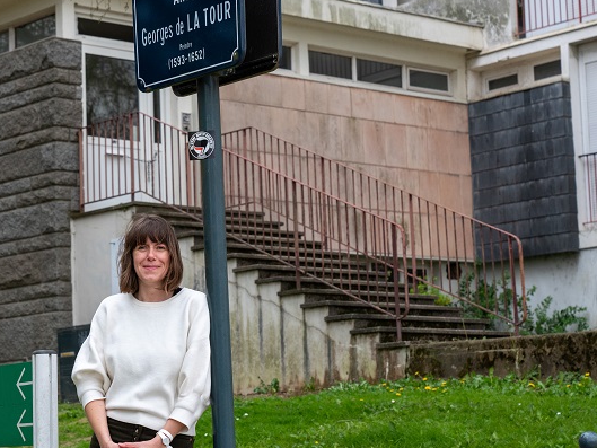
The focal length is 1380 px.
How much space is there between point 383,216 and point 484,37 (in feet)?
11.1

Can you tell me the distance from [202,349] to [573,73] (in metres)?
14.9

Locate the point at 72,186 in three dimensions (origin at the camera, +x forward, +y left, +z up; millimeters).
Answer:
(16284, 2668, 440)

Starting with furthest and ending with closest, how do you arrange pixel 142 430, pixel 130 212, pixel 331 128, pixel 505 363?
pixel 331 128 → pixel 130 212 → pixel 505 363 → pixel 142 430

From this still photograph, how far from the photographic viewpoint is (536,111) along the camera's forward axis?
19.3 meters

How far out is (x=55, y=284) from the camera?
16105 mm

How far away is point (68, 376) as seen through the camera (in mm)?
14115

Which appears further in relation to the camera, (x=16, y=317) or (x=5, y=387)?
(x=16, y=317)

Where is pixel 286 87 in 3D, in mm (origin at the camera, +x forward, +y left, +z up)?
(18070, 162, 1781)

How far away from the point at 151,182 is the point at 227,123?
4.91ft

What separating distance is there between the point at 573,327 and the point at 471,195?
272 centimetres

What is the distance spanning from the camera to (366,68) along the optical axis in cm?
1935

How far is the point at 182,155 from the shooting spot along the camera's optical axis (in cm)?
1674

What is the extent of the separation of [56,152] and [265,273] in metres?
3.02

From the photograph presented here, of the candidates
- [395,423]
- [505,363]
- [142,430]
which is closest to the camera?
[142,430]

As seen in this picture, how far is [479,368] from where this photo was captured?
13.3m

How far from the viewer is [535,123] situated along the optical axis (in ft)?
63.4

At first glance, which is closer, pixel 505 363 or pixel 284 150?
pixel 505 363

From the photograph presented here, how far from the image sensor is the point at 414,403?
11209 mm

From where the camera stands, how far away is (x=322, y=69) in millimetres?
18745

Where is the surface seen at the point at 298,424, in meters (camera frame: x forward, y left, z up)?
(10.86, 0.00, -1.57)

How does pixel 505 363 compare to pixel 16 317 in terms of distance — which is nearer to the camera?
pixel 505 363

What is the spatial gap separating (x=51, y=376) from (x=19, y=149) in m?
11.6
